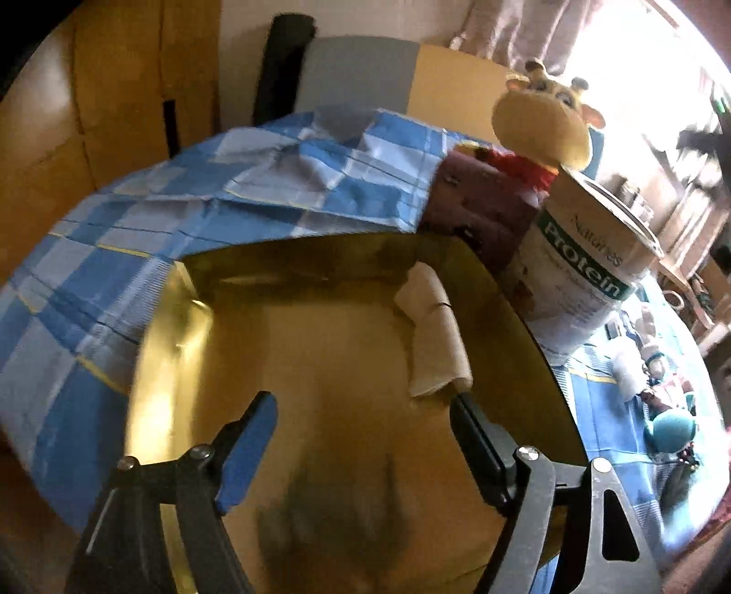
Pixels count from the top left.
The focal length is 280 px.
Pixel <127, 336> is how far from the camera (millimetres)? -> 203 mm
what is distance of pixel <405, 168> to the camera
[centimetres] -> 47.5 cm
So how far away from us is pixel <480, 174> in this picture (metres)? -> 0.218 m
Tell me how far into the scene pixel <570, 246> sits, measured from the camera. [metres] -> 0.167 m
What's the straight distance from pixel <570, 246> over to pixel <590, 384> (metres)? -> 0.169 m
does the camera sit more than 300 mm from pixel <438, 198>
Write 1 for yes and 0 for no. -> 0
